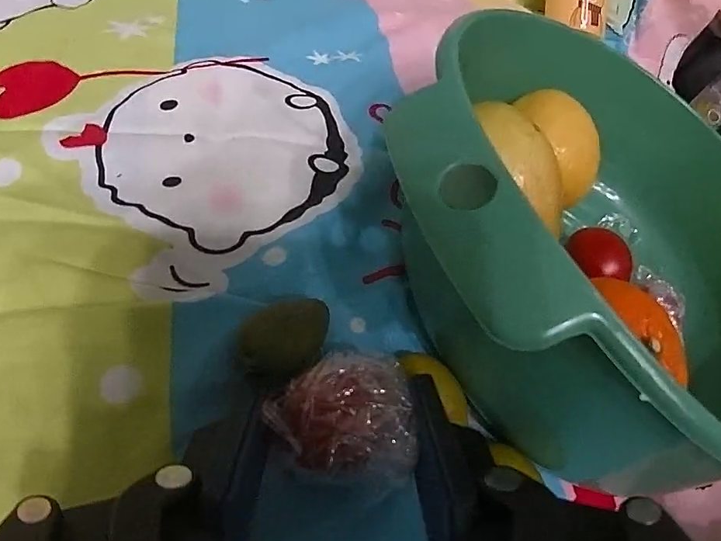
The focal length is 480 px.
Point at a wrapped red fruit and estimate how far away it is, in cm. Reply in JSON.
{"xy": [338, 435], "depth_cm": 10.1}
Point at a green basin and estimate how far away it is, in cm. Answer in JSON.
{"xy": [498, 337], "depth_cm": 8.3}
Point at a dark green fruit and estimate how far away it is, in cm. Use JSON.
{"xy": [285, 341], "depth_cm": 12.6}
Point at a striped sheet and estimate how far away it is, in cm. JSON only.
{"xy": [31, 226], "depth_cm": 12.6}
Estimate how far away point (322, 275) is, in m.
0.153
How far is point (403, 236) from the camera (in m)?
0.158
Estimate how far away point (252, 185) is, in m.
0.165
